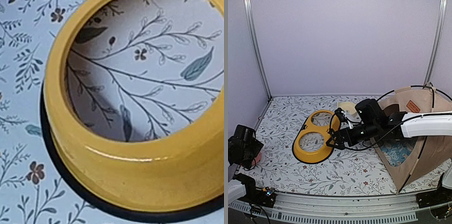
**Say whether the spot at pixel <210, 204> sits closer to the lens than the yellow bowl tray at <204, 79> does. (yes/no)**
Yes.

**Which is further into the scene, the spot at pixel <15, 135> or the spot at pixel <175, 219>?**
The spot at pixel <15, 135>.

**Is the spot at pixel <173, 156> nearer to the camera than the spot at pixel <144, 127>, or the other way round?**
The spot at pixel <173, 156>.

